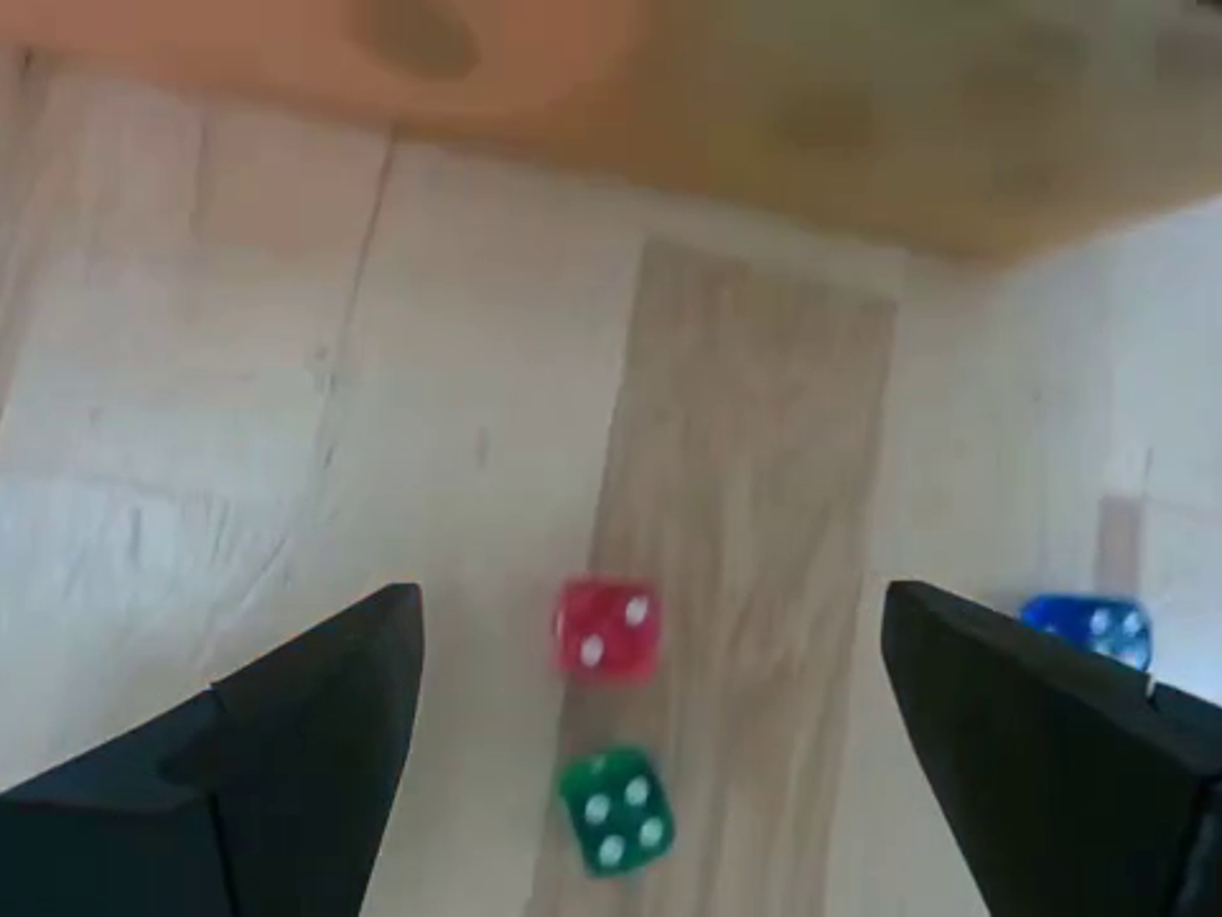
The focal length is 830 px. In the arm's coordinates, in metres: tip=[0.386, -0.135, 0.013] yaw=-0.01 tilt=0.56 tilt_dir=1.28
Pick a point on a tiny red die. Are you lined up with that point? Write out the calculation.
Tiny red die: at (612, 612)
Spot straight below the gripper: (655, 611)
Offset right in the image ≈ -0.006 m
Offset up in the image ≈ 0.000 m
Image right, in the arm's axes = (cos(yaw), sin(yaw)) = (cos(-0.01), sin(-0.01)) = (1.000, -0.010)
Image up, in the arm's axes = (-sin(yaw), cos(yaw)) = (0.010, 1.000)
Move = offset right × image right + offset up × image up = -0.006 × (1.000, -0.010) + 0.000 × (0.010, 1.000) = (-0.006, 0.000) m
New position = tip + move = (0.386, -0.135) + (-0.006, 0.000) = (0.380, -0.135) m
Length of the move = √((-0.006)² + 0.000²) = 0.006 m
Lined up (within 0.02 m)? 0.006 < 0.02, so yes
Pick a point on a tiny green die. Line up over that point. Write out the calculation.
Tiny green die: at (617, 801)
Spot straight below the gripper: (655, 611)
Offset right in the image ≈ -0.005 m
Offset up in the image ≈ -0.026 m
Image right, in the arm's axes = (cos(yaw), sin(yaw)) = (cos(-0.01), sin(-0.01)) = (1.000, -0.010)
Image up, in the arm's axes = (-sin(yaw), cos(yaw)) = (0.010, 1.000)
Move = offset right × image right + offset up × image up = -0.005 × (1.000, -0.010) + (-0.026) × (0.010, 1.000) = (-0.005, -0.026) m
New position = tip + move = (0.386, -0.135) + (-0.005, -0.026) = (0.381, -0.161) m
Length of the move = √((-0.005)² + (-0.026)²) = 0.026 m
Lined up already (within 0.02 m)? 0.026 ≥ 0.02, so no
